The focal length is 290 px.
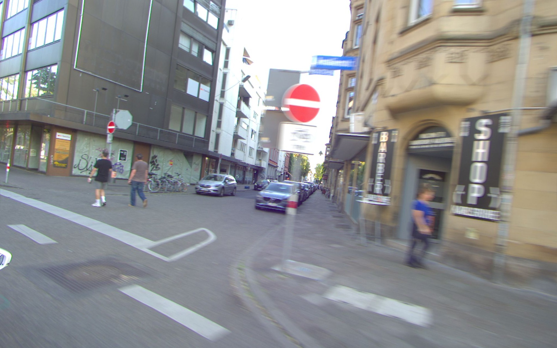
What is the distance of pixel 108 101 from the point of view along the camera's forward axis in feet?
59.6

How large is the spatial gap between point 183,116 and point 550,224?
75.1ft

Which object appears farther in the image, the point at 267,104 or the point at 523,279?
the point at 523,279

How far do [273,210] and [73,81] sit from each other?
1358cm

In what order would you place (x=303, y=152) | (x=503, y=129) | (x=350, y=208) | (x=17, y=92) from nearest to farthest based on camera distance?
(x=303, y=152) → (x=503, y=129) → (x=350, y=208) → (x=17, y=92)

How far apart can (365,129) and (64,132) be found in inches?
662

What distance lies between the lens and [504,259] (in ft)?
16.9

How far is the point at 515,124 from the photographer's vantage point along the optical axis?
16.9ft

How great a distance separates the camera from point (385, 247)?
7.43m

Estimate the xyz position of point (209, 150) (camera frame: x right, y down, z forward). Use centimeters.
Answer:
(-720, -301, 2911)

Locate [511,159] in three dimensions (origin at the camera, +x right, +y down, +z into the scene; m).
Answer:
(4.16, -0.38, 5.14)

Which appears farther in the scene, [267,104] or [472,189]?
[472,189]

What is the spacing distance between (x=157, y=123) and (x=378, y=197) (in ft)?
59.8

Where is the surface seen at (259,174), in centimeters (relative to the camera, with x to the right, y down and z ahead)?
(-385, -133, 5414)

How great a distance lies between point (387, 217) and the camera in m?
7.72

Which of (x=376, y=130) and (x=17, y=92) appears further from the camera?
(x=17, y=92)

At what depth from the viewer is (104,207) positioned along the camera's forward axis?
8981 millimetres

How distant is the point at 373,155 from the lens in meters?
8.37

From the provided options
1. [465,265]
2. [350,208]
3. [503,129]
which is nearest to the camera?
[503,129]

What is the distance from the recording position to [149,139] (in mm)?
20082

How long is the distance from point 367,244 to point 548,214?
368 centimetres

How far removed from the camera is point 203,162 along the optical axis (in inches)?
1002

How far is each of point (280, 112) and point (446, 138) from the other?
14.4 feet
